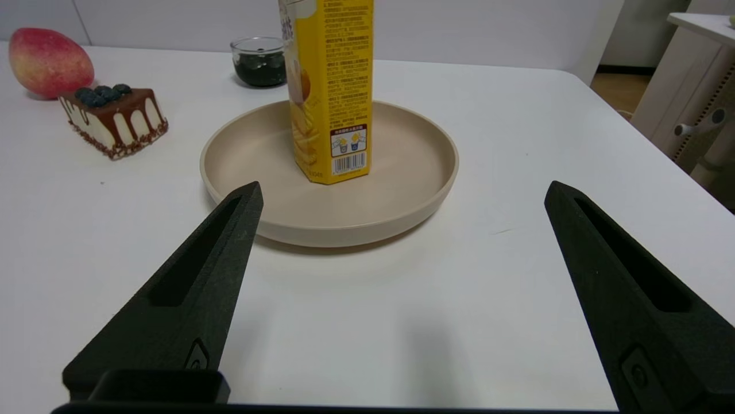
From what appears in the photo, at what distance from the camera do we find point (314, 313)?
23.1 cm

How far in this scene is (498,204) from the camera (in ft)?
1.08

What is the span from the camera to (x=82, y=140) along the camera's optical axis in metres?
0.38

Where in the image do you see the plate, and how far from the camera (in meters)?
[402,189], 0.327 meters

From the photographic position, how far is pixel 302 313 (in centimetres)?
23.1

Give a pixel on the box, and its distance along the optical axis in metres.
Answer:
(331, 98), 0.279 metres

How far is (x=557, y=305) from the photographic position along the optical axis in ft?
0.80

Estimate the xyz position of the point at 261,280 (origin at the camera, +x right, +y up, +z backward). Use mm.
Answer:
(-73, -46, -249)

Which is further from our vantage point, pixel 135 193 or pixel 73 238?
pixel 135 193

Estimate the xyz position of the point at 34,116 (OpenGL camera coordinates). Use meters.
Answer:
(-0.379, 0.108, -0.419)

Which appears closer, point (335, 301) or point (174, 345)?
point (174, 345)

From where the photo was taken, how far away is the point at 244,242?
4.38 inches

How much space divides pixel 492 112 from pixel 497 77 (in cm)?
15.0

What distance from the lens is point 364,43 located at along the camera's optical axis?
0.873 ft

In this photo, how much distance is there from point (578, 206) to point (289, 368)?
164 millimetres

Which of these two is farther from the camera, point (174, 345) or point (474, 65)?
point (474, 65)

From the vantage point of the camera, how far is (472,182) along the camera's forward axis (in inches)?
13.99

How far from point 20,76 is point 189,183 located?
29.7 cm

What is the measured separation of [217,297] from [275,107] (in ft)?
1.06
